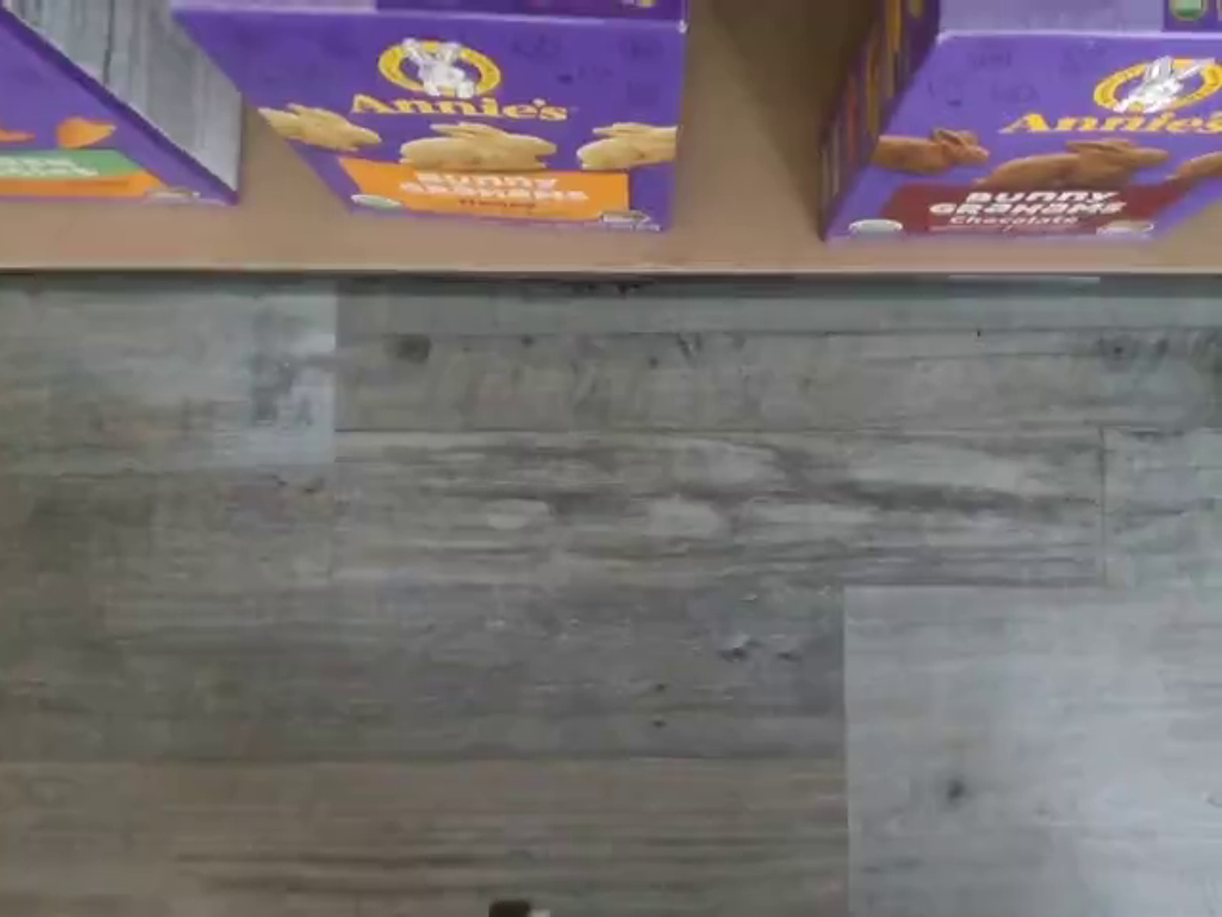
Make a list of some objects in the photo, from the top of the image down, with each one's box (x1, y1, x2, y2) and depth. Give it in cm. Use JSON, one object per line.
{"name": "purple cracker box", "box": [174, 0, 687, 231], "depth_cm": 35.7}
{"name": "purple cracker box", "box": [821, 0, 1222, 239], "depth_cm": 35.1}
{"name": "brown cardboard shelf", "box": [0, 0, 1222, 275], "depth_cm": 49.9}
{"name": "purple cracker box", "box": [0, 0, 242, 203], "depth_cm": 37.8}

